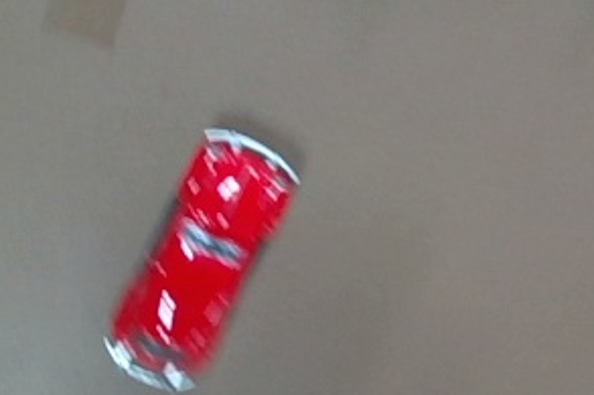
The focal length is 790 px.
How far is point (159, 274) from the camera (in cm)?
33.3
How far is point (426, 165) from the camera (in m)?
0.358
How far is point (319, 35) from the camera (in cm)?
34.0
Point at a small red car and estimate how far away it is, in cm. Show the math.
Position in the image: (238, 185)
Endpoints: (140, 380), (260, 143)
Apparent size = √((260 − 140)² + (380 − 143)²) = 266 px
Physical size ≈ 12.0 cm
Distance from the camera = focal length × physical size / apparent size = 790 × 12.0 / 266 = 35.6 cm
